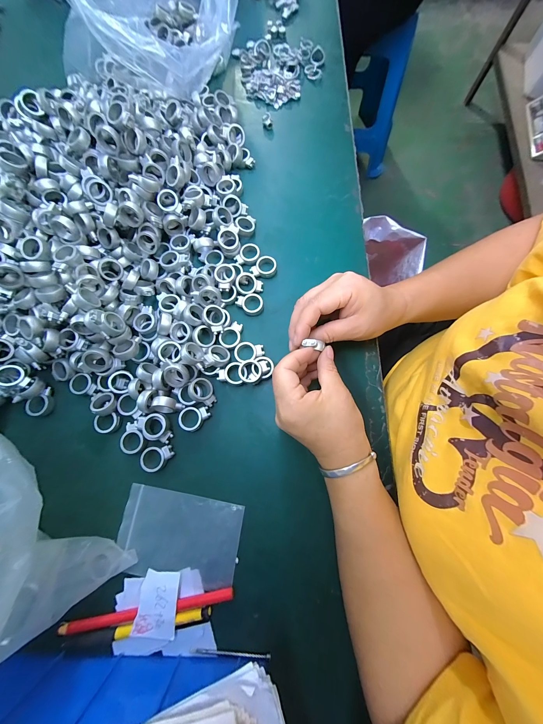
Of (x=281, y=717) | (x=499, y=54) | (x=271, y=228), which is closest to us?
(x=281, y=717)

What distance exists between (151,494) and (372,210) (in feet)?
4.456

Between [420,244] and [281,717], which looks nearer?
[281,717]

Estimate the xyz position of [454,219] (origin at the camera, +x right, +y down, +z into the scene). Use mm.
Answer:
(832, -647, 1116)

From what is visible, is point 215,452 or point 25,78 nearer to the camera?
point 215,452

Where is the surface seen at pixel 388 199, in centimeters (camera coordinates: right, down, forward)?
(54.6, -75.4, 114.3)

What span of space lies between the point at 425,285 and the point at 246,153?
0.309m

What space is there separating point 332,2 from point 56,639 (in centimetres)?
98.1

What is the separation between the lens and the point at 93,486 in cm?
26.7

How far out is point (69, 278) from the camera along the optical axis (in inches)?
10.87

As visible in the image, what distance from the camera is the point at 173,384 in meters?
0.274

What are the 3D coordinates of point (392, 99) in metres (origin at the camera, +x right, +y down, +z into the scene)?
(0.469, -1.021, 0.957)

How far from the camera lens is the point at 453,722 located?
0.132 meters

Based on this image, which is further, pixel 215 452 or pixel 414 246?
pixel 414 246

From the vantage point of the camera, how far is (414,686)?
16.1 cm

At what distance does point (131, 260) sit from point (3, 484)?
25.8cm

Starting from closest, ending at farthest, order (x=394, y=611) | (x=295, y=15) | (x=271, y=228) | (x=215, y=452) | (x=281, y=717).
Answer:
(x=281, y=717)
(x=394, y=611)
(x=215, y=452)
(x=271, y=228)
(x=295, y=15)

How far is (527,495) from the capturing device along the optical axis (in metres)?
0.133

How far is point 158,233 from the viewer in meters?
0.313

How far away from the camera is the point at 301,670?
229 mm

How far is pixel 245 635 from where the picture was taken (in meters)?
0.236

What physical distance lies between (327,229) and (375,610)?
15.53 inches

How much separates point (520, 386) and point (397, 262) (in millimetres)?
627
